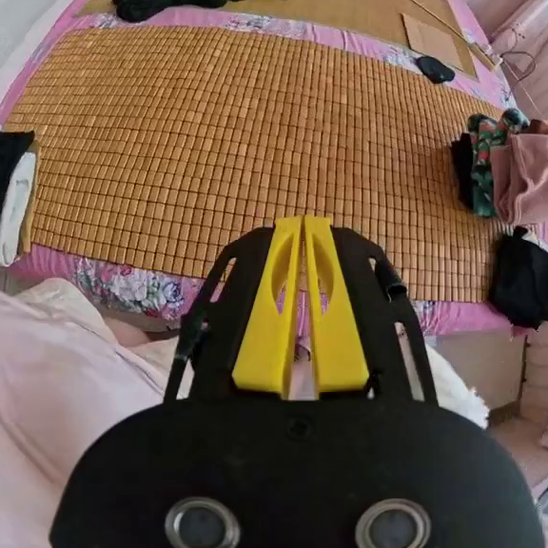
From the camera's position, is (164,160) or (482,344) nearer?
(164,160)

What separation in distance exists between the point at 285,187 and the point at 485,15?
88.50 inches

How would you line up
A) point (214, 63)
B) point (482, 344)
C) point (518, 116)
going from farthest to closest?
point (482, 344), point (214, 63), point (518, 116)

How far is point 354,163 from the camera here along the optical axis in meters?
0.68

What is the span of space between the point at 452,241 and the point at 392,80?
2.017 ft

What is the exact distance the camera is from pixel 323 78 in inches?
27.46

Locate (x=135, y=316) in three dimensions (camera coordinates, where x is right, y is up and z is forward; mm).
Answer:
(-359, -121, 657)

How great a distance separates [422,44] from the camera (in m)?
0.77

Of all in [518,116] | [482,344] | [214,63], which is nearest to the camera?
[518,116]

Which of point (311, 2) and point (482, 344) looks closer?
point (311, 2)

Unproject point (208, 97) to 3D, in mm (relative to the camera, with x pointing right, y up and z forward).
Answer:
(-204, 499, 652)

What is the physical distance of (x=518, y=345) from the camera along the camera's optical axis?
1.38m

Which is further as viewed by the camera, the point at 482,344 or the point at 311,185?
the point at 482,344

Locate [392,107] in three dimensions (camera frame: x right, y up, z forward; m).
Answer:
(0.393, 0.544, 0.711)

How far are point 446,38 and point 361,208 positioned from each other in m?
1.18

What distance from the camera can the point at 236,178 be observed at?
639 millimetres

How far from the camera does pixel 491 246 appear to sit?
2.283ft

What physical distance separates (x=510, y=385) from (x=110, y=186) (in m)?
2.44

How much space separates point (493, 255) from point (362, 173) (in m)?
0.53

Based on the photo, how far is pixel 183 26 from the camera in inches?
26.41

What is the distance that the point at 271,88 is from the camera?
67.6 cm

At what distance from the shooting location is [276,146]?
65.9 cm

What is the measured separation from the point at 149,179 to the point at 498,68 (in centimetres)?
179.8
